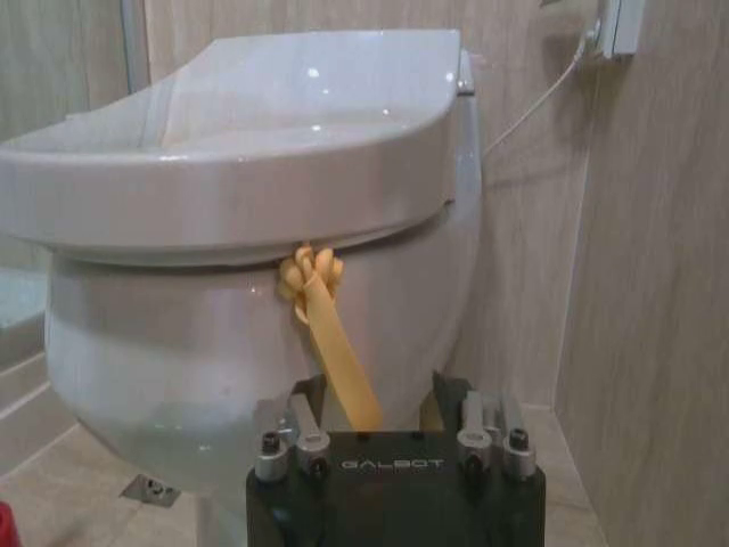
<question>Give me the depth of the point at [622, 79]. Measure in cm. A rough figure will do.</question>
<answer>61 centimeters</answer>
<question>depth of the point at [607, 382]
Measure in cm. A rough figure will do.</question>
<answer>61 centimeters</answer>
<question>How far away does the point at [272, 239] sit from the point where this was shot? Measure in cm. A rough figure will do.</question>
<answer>21 centimeters</answer>
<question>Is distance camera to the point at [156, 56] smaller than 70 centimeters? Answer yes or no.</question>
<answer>no</answer>
